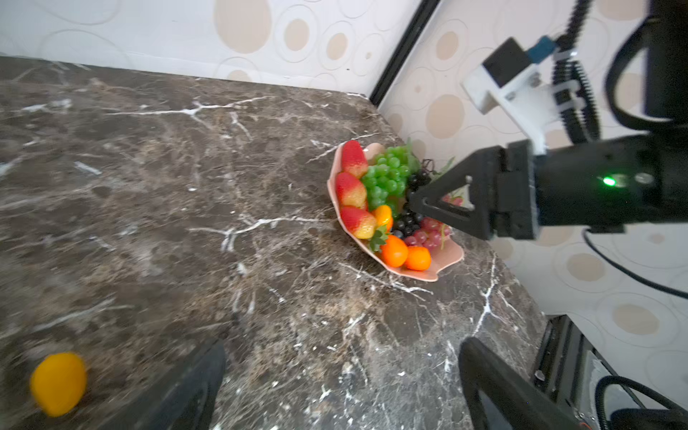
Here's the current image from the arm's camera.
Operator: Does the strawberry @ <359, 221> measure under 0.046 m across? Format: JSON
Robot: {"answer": true}
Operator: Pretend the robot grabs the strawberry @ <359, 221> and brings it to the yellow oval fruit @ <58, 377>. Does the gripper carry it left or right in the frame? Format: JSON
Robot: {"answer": "left"}
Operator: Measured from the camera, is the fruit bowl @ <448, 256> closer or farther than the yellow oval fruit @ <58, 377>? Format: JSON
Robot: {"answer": "farther"}
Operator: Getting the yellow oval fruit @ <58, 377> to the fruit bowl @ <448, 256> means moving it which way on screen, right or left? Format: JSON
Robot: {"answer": "right"}
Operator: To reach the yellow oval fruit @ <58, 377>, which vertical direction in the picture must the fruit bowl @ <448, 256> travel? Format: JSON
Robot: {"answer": "down"}
